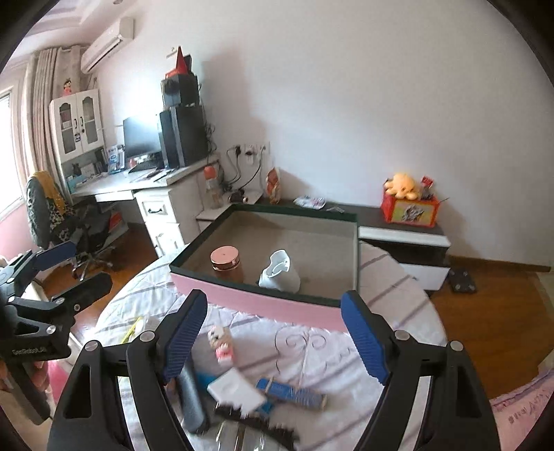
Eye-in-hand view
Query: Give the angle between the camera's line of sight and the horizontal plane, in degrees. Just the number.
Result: 29
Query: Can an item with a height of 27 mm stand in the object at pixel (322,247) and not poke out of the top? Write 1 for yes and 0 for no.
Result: 1
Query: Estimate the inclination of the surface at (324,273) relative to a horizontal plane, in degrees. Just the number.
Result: 4
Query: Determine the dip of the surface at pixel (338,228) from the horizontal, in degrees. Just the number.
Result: 77
